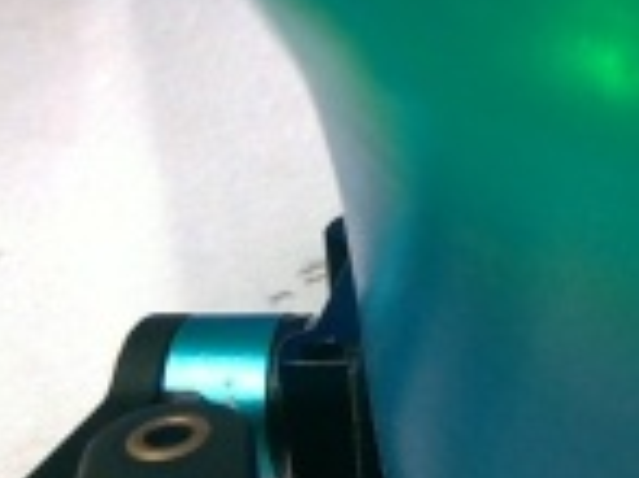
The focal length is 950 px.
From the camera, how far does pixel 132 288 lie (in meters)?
0.208

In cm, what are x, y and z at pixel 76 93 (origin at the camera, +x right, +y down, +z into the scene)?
(-5.9, -3.7, 25.4)

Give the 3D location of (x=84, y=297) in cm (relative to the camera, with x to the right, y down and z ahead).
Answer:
(-4.6, 1.2, 20.9)

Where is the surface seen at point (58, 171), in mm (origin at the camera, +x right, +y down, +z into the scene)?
(-58, -16, 236)

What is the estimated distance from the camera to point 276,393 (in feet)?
0.277

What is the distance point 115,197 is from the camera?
0.226 m

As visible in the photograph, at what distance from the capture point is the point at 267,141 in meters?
0.228

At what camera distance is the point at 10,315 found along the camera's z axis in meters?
0.211

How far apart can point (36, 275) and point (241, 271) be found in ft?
0.144

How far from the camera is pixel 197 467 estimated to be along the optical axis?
7.0 cm

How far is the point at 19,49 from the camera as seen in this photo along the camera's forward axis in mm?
271

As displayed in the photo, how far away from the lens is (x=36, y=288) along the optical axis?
0.702 ft

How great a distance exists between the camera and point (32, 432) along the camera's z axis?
191 mm

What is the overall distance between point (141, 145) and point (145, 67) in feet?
0.097
